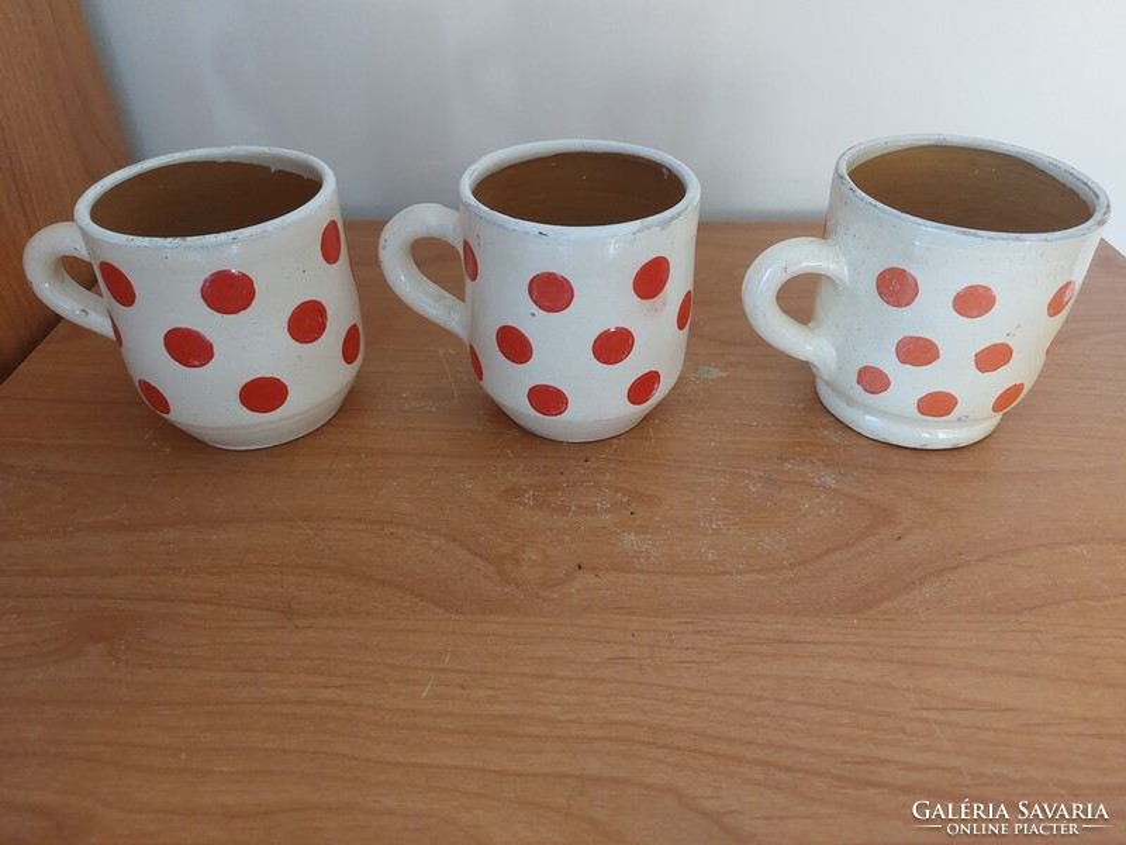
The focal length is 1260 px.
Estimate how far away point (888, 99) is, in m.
0.52
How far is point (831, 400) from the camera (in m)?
0.43
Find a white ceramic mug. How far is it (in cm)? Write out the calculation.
Position in the image: (932, 285)
Edges: (817, 380), (1073, 169)
Span in the image = √((1073 - 817)² + (380 - 169)²) = 332 px
Physical span ≈ 10.5 cm
Distance from the camera = focal length · physical span / span in the image = 1260 · 10.5 / 332 = 39.8 cm
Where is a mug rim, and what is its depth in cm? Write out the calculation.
Position in the image: (988, 145)
Edges: (836, 162), (1109, 204)
Span in the image = √((1109 - 836)² + (204 - 162)²) = 276 px
Physical span ≈ 8.8 cm
Distance from the camera = focal length · physical span / span in the image = 1260 · 8.8 / 276 = 40.2 cm
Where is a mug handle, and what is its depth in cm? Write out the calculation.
Position in the image: (410, 271)
Edges: (407, 209), (463, 340)
Span in the image = √((463 - 407)² + (340 - 209)²) = 142 px
Physical span ≈ 4.7 cm
Distance from the camera = focal length · physical span / span in the image = 1260 · 4.7 / 142 = 41.7 cm
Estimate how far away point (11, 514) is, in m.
0.39
